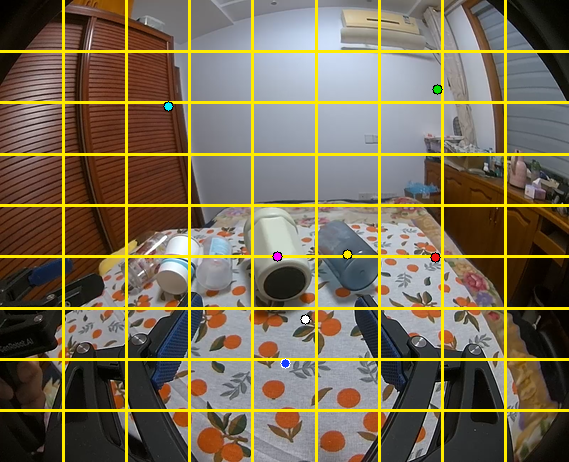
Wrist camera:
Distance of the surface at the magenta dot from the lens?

255 millimeters.

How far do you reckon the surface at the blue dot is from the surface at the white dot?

65 millimeters.

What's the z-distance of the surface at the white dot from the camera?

246 millimeters.

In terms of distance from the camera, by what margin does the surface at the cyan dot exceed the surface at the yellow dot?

811 millimeters.

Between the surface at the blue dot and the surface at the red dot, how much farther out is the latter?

115 millimeters.

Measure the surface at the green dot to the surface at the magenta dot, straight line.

2612 millimeters.

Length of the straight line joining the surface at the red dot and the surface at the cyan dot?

1504 millimeters.

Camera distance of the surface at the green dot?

1454 millimeters.

